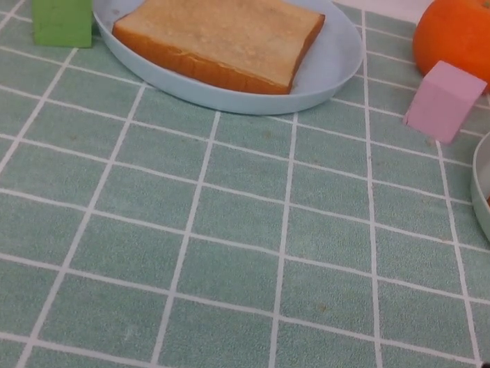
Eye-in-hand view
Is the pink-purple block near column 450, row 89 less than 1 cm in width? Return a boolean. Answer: false
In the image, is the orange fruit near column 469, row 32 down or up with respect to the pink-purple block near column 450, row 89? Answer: up
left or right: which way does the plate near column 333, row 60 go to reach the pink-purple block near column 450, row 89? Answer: right
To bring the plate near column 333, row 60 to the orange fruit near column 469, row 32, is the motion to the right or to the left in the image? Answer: right
